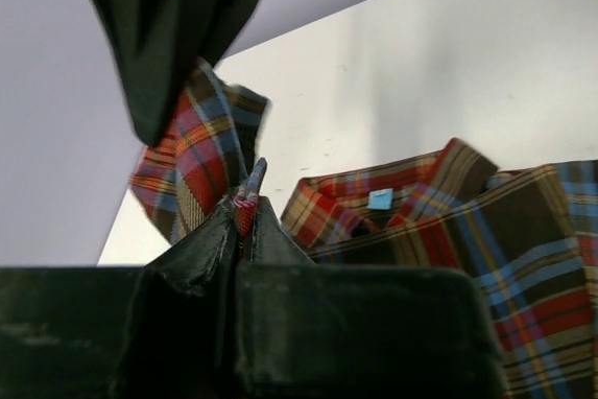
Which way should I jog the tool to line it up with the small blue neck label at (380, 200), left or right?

Right

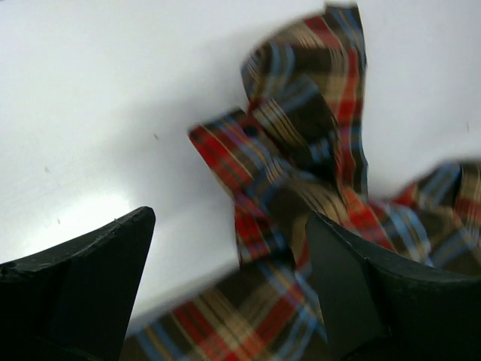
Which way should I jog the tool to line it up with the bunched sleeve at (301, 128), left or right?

Right

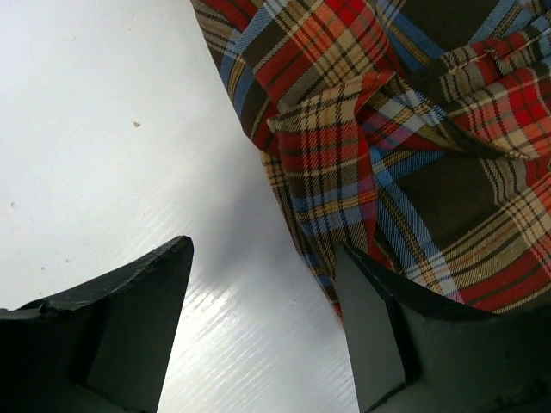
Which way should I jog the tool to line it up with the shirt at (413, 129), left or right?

Right

